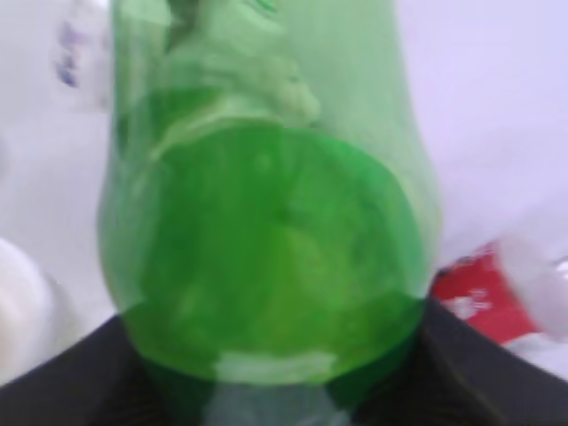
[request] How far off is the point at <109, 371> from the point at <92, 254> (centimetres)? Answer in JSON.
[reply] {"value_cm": 26.7}
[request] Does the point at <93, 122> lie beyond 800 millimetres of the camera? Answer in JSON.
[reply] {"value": false}
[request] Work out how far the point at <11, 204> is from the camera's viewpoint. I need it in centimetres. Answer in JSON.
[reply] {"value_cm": 30.4}
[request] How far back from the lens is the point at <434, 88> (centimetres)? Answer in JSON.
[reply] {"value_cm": 34.3}
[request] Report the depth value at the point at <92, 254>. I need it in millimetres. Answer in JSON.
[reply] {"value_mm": 311}
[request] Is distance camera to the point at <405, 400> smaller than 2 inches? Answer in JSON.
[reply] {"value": false}
